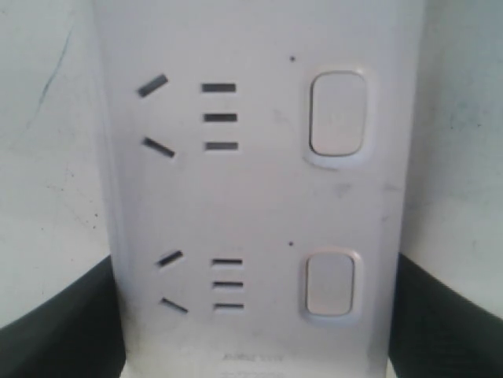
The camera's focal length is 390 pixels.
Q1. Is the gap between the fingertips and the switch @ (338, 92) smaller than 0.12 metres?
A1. Yep

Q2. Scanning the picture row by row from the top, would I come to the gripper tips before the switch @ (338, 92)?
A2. Nope

